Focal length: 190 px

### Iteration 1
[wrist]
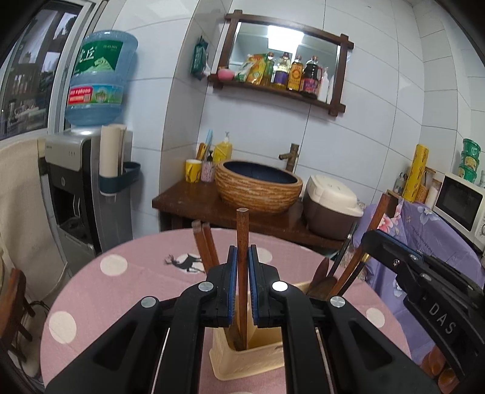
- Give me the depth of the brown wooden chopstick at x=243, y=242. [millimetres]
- 117mm
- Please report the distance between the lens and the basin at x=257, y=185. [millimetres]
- 637mm

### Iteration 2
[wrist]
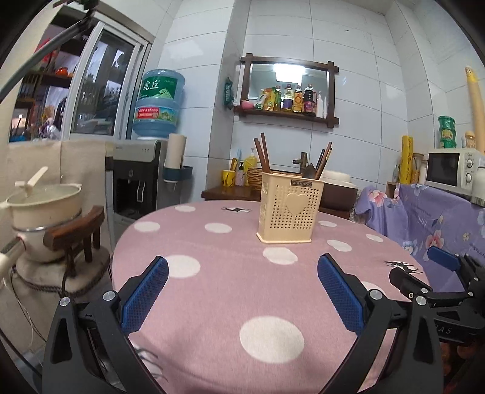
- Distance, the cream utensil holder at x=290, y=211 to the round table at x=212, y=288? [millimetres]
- 240mm
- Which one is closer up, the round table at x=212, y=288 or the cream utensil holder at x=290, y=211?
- the round table
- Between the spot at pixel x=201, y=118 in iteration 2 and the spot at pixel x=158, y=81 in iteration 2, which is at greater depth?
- the spot at pixel x=201, y=118 in iteration 2
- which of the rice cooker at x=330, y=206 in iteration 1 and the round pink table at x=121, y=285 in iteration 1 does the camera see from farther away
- the rice cooker
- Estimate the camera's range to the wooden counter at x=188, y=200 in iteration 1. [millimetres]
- 723mm
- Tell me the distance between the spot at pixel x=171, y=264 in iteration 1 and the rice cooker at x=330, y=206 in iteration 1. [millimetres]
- 518mm
